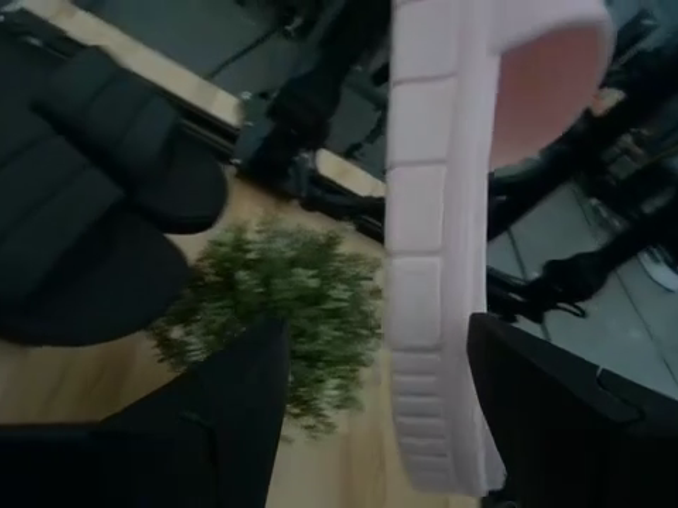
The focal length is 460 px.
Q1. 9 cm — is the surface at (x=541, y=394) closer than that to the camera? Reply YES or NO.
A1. YES

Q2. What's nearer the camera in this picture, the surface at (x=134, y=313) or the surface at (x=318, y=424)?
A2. surface at (x=134, y=313)

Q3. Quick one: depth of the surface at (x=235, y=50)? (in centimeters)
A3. 249.9

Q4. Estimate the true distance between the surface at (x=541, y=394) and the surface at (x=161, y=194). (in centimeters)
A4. 31.2

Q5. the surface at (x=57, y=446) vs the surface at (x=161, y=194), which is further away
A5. surface at (x=161, y=194)

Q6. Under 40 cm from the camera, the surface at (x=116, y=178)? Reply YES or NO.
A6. YES

